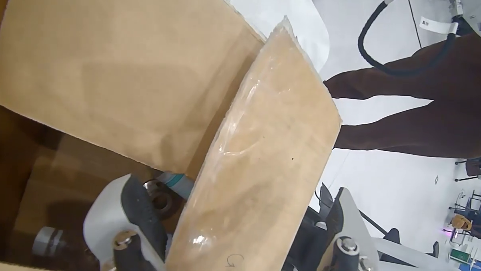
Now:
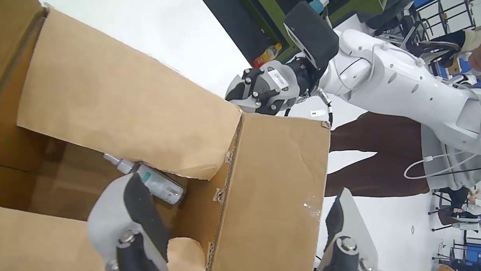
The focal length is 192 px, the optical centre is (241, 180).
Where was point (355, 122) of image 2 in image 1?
[413, 60]
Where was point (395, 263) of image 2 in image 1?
[412, 213]
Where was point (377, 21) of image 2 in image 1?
out of view
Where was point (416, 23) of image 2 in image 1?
out of view
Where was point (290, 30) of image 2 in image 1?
out of view
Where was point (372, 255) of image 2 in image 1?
on the gripper
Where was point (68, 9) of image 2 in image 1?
out of view
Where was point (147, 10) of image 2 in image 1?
out of view
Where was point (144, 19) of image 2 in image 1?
out of view
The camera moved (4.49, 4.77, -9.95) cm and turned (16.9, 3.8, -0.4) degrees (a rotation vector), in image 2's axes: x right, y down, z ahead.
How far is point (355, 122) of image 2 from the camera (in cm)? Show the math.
Match in image 1: (413, 60)
Lens distortion: too large to triangulate
Depth ≈ 86.2 cm
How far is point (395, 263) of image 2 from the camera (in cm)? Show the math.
Match in image 1: (412, 213)
Lens distortion: too large to triangulate
Depth ≈ 233.3 cm
